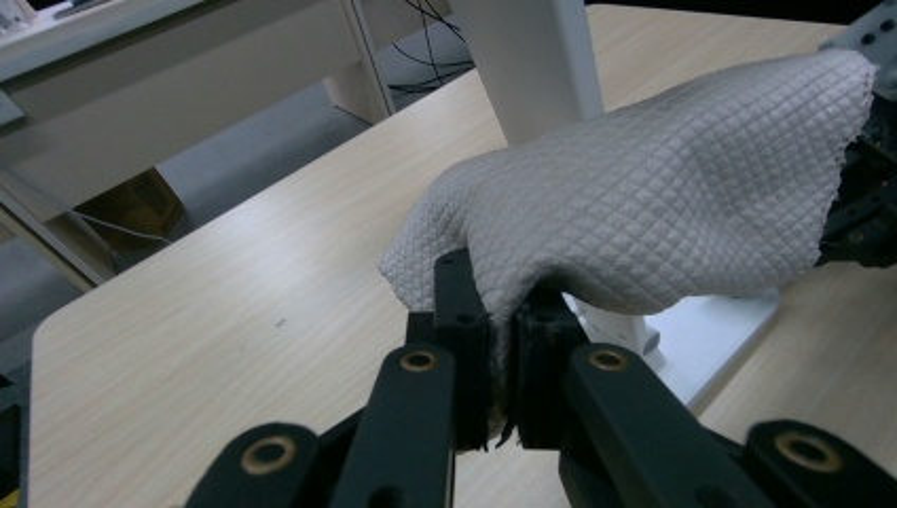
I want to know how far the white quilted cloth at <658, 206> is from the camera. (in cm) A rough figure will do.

Around 8 centimeters.

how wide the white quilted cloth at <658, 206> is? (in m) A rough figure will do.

Around 0.04 meters.

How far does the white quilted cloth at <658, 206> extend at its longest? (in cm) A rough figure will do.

Around 11 centimeters.

